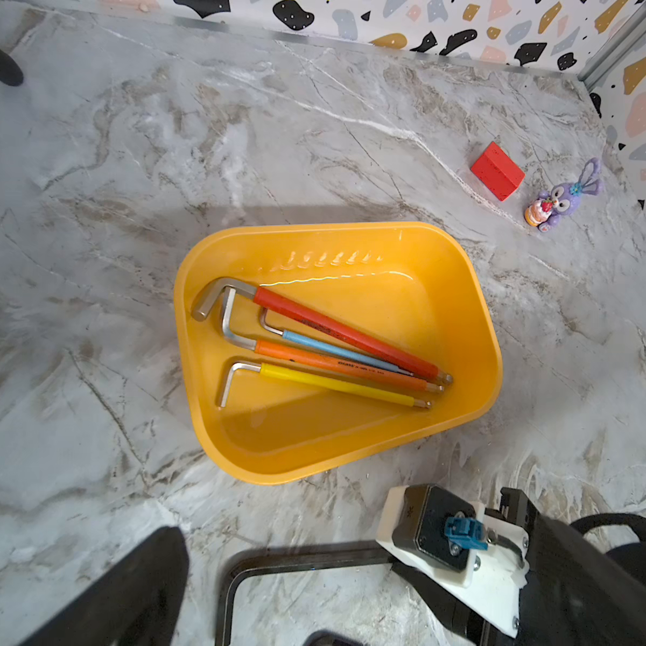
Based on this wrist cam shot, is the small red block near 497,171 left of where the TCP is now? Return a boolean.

False

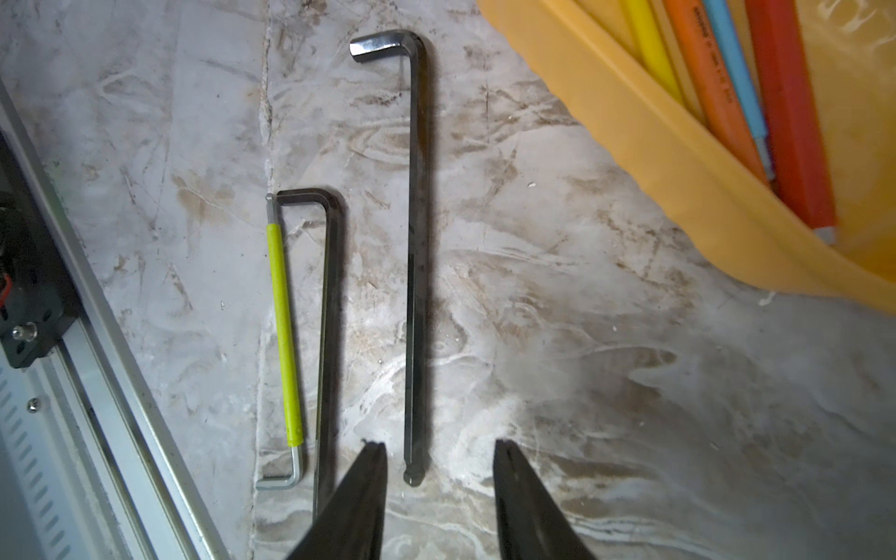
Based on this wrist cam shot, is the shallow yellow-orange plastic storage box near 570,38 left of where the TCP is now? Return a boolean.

False

